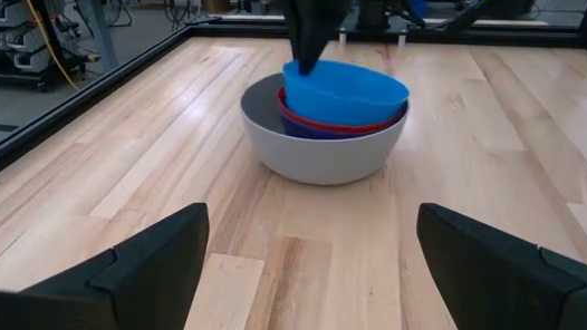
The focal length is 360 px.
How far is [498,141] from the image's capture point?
1.300 feet

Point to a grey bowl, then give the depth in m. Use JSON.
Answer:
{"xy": [316, 155], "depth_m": 0.295}

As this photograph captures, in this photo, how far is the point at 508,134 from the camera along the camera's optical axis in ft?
1.336

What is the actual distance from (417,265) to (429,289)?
20 mm

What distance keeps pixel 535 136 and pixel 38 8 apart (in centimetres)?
278.1

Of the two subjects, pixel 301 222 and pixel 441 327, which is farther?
pixel 301 222

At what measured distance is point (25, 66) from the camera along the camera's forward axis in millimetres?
2249

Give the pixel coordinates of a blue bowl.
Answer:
(345, 91)

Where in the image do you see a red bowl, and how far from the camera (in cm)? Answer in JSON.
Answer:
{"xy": [338, 128], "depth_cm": 30.1}

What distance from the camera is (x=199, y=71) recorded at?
569 millimetres

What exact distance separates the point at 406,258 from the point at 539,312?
209 mm

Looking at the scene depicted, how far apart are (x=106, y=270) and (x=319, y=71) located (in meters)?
0.327

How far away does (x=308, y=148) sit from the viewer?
290 millimetres

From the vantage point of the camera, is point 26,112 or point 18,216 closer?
point 18,216

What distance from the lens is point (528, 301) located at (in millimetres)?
67

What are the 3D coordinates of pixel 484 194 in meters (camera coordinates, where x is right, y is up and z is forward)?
(0.169, -0.026, 0.323)

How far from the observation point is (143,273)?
6.6cm

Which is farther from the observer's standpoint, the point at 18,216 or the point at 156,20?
the point at 156,20

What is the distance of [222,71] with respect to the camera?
0.568m

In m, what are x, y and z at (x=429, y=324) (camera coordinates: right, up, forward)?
(0.083, -0.098, 0.224)
